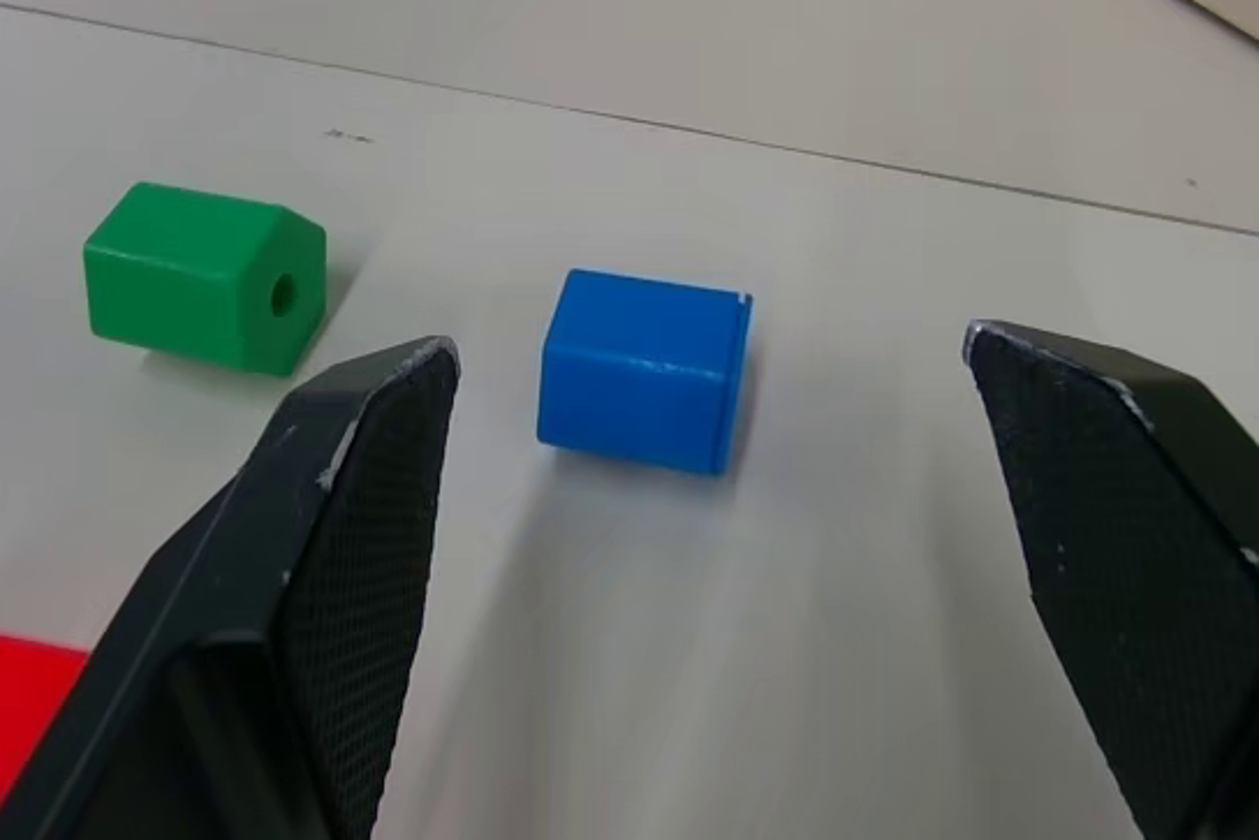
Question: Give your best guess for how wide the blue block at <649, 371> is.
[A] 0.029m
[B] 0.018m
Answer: A

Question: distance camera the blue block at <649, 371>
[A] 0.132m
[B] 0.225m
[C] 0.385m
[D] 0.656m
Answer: A

